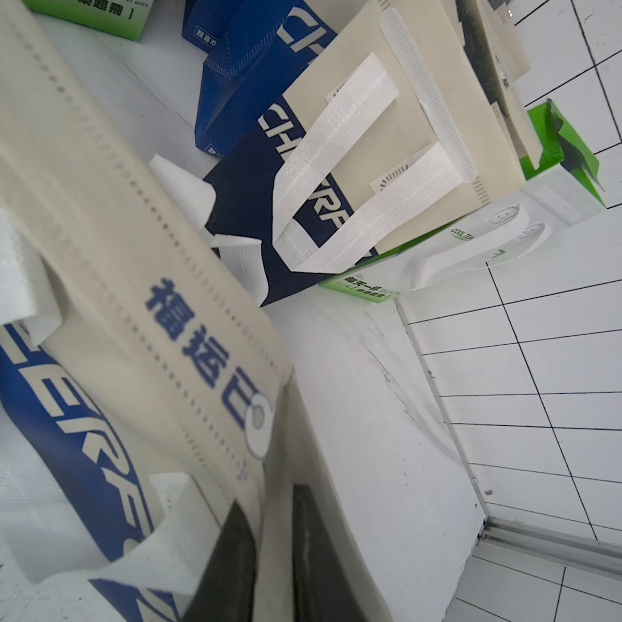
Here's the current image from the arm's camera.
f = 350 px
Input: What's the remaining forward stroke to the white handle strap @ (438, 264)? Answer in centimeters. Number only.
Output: 28.0
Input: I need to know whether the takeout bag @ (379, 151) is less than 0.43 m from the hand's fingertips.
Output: yes
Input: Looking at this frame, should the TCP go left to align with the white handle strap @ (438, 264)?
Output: no
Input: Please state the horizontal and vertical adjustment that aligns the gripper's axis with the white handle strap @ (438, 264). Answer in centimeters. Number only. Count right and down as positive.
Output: [16.4, 3.9]
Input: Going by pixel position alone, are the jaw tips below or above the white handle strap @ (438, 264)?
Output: below
